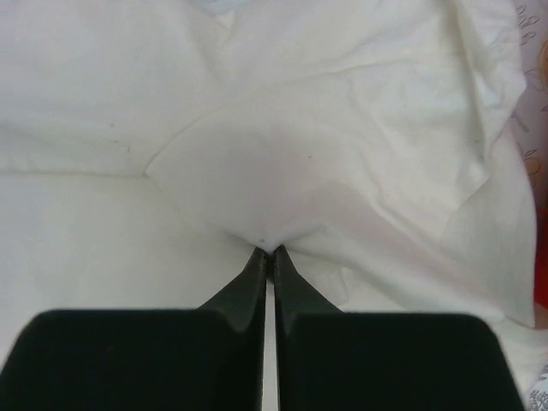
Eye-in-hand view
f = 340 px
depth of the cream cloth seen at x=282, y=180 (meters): 0.191
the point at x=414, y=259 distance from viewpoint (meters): 0.189
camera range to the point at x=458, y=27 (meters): 0.179
